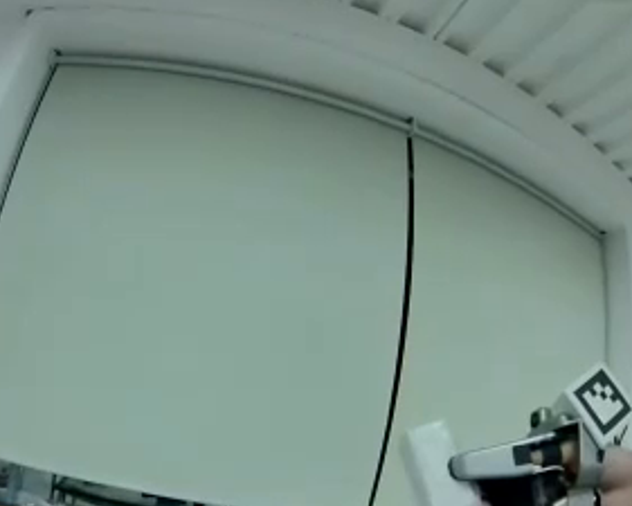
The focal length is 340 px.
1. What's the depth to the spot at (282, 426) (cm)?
The spot at (282, 426) sits about 119.6 cm away.
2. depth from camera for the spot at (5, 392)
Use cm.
83.3 cm, roughly.
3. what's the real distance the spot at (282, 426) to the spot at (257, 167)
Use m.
They're about 1.081 m apart.
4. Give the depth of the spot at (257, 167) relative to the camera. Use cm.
Maybe 149.6 cm.
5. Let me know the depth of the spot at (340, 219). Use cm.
That's 155.9 cm.
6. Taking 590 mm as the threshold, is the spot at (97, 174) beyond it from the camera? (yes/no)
yes
